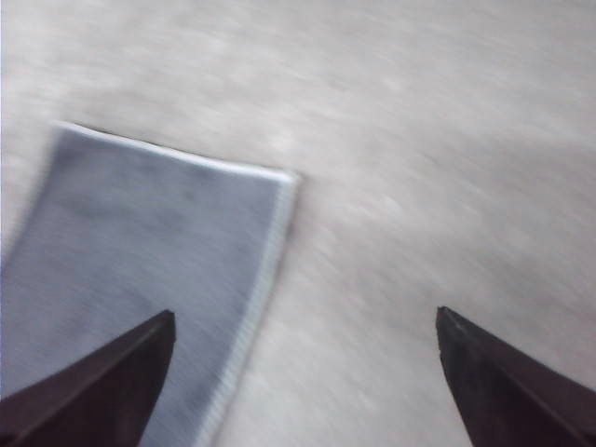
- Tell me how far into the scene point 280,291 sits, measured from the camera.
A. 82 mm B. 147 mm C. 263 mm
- C.
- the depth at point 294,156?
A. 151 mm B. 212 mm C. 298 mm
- C.
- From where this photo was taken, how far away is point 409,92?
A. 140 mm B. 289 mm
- B.
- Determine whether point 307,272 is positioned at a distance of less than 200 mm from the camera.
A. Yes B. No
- B.
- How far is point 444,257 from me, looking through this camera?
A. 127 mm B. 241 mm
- B.
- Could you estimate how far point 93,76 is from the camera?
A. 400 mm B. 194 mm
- A.
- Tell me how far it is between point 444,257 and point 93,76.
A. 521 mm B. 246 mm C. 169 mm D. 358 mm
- D.
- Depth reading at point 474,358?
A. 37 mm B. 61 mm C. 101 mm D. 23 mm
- C.
